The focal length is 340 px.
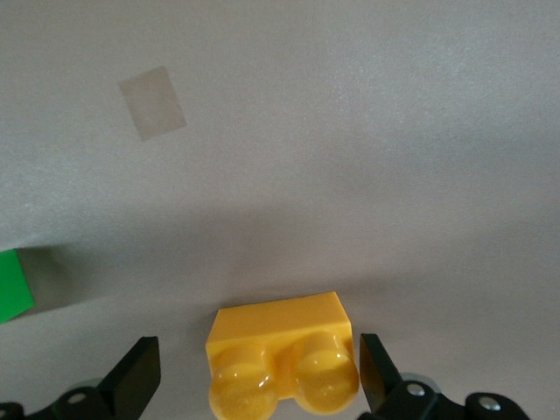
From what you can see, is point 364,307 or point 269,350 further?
point 364,307

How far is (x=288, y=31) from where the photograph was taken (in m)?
0.160

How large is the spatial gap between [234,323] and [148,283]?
5.0 cm

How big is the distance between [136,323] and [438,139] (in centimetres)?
18.0

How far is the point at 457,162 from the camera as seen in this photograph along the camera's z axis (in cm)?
17.1

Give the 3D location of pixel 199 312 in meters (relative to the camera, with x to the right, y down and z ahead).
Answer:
(-0.043, 0.051, 0.174)

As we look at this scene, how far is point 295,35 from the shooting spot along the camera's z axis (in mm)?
160

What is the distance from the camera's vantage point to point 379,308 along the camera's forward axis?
0.178m

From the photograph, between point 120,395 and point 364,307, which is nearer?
point 120,395

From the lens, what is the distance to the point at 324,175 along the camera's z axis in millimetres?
169

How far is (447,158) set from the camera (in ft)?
0.558

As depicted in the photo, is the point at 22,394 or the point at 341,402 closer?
the point at 341,402

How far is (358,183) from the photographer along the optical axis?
17.0 cm

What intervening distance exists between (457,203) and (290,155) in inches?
3.49

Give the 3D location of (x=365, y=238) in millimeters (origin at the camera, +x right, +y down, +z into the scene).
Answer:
(42, 13, 173)

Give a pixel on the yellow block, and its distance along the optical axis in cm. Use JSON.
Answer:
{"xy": [281, 351], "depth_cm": 14.2}

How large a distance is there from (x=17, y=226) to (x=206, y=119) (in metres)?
0.107

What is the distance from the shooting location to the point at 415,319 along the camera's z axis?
179mm
